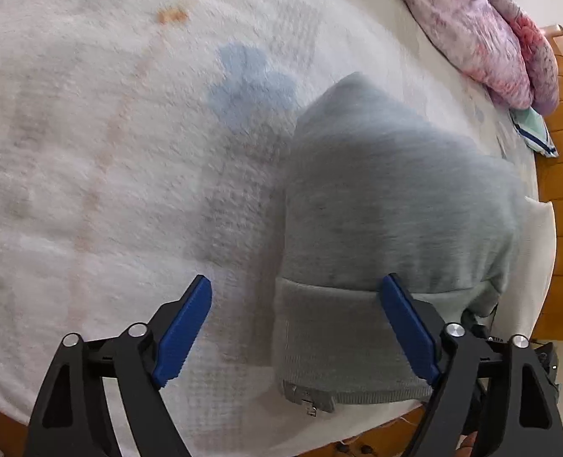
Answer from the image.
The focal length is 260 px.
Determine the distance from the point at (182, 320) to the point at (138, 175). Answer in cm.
12.9 cm
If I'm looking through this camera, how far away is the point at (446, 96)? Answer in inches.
14.2 in
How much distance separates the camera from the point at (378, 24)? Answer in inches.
11.3 in
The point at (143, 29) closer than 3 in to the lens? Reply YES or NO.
NO
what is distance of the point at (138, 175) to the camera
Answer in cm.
17.1 cm
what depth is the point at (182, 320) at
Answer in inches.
3.7 in
